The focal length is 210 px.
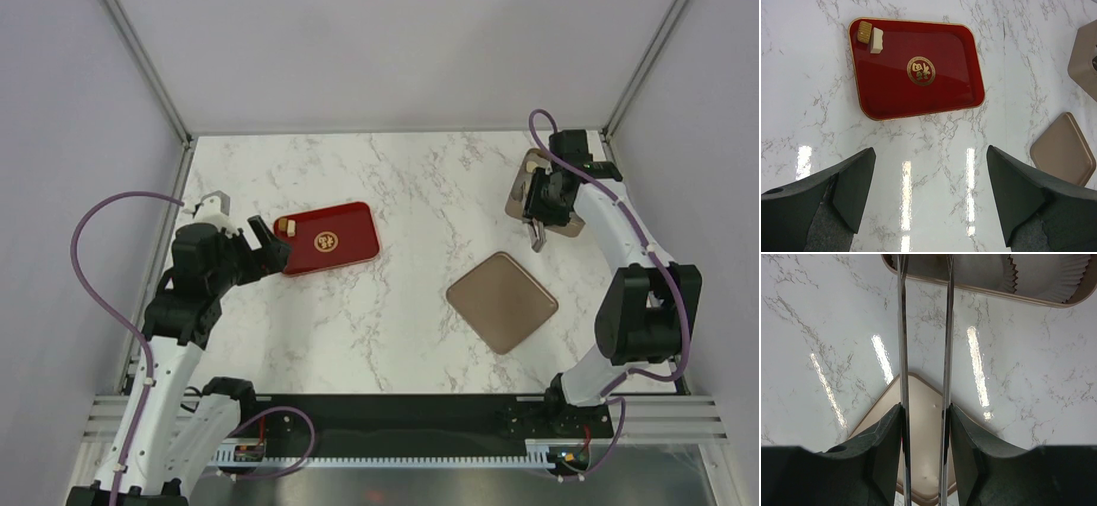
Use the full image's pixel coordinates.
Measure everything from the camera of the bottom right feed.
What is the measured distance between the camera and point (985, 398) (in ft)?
0.90

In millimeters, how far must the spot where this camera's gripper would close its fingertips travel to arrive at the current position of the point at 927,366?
123

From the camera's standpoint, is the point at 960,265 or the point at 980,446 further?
the point at 960,265

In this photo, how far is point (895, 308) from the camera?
0.798 feet

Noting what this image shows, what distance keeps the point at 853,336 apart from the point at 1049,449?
0.26 m

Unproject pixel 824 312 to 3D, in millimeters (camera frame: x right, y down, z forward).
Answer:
(-130, -85, 254)

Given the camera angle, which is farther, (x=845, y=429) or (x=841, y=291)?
(x=845, y=429)

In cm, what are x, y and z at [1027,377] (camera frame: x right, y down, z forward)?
(12.4, -0.4, 25.7)

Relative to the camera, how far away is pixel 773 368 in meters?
0.29

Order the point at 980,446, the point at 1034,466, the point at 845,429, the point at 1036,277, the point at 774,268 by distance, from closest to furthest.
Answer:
the point at 1034,466 → the point at 980,446 → the point at 1036,277 → the point at 774,268 → the point at 845,429

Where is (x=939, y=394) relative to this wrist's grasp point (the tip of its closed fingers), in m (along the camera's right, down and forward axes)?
(0.017, -0.001, 0.127)

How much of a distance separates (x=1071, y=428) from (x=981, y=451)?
0.911 ft

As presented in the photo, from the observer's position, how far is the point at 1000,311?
23.2 centimetres

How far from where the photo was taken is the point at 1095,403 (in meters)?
0.26

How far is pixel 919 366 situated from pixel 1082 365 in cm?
19.9

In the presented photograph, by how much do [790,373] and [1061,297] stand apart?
349 mm

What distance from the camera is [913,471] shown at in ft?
1.10

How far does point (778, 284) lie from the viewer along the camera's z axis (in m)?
0.25

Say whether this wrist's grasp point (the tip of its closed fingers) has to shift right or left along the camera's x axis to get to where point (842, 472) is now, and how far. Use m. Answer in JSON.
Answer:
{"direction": "left", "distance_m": 0.018}

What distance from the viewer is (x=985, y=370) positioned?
0.26 m

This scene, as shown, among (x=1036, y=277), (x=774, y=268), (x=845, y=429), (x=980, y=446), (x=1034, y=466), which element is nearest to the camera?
(x=1034, y=466)

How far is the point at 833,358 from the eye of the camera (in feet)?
0.91

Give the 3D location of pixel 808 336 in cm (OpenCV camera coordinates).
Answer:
(-15.7, -5.7, 26.9)

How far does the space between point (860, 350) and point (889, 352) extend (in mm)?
39

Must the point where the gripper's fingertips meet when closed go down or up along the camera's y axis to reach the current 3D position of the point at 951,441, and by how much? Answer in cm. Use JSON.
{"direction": "down", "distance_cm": 1.8}

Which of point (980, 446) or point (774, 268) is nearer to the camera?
point (980, 446)

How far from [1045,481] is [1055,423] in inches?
11.34
